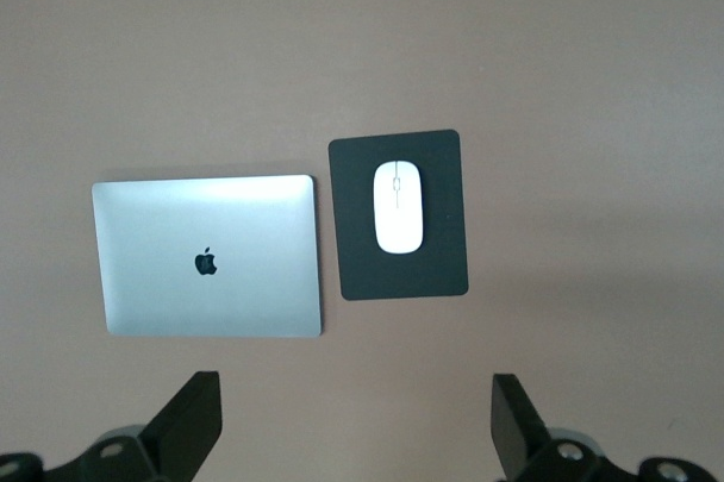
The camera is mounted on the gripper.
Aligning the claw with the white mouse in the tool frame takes 2.6cm right and 4.7cm up.
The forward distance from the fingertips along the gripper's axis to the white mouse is 40.7cm.
